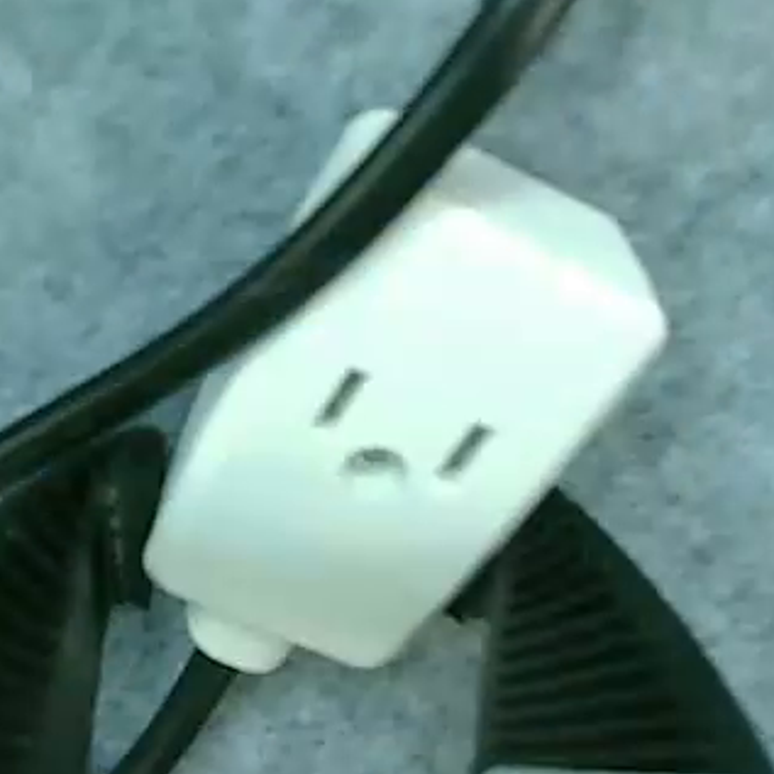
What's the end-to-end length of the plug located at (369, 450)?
6.7 cm
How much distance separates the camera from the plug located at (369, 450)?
11.2 cm
